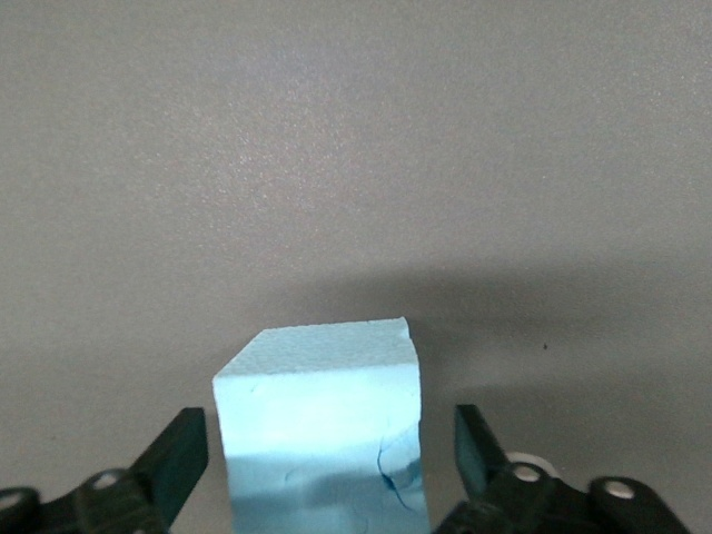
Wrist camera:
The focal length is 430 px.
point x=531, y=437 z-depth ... 17.3 cm
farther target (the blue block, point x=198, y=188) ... point x=198, y=188
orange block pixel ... not visible
